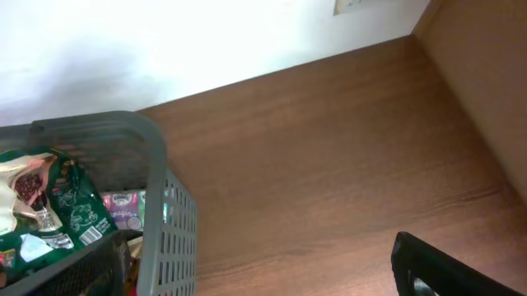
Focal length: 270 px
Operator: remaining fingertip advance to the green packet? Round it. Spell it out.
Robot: twenty-two centimetres
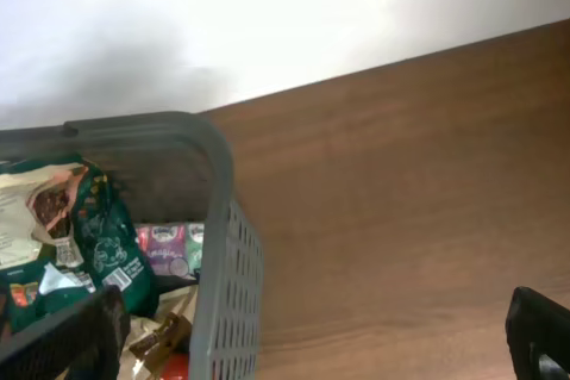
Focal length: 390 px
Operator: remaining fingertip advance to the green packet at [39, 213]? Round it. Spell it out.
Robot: twenty-eight centimetres
